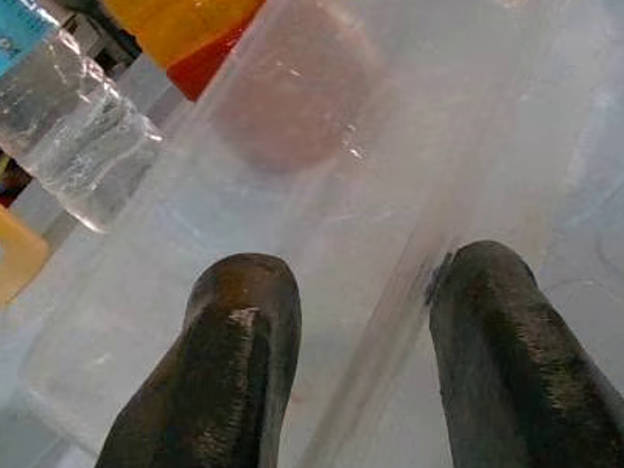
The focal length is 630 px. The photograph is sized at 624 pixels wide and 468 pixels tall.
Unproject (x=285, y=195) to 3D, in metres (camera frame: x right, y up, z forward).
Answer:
(-0.010, 0.015, 0.242)

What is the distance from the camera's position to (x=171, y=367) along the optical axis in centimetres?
6.8

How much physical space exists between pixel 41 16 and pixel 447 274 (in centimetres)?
26.4

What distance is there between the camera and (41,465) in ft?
0.706

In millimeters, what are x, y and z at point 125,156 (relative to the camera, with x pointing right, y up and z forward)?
(-92, 38, 311)

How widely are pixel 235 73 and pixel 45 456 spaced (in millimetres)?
153

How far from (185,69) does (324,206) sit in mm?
70

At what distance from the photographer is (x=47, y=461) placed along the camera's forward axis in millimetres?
215

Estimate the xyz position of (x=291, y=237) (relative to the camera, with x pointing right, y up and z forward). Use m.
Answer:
(-0.007, -0.001, 0.225)

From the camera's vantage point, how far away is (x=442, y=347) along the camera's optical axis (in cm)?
9.7

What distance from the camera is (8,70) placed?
28.0 centimetres

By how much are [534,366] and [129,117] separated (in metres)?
0.284

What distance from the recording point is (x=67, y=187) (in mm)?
311

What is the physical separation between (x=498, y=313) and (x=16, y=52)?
27.0cm

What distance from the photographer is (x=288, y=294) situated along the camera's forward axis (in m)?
0.090

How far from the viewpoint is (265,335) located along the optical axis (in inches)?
2.93

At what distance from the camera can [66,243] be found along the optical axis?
0.380m
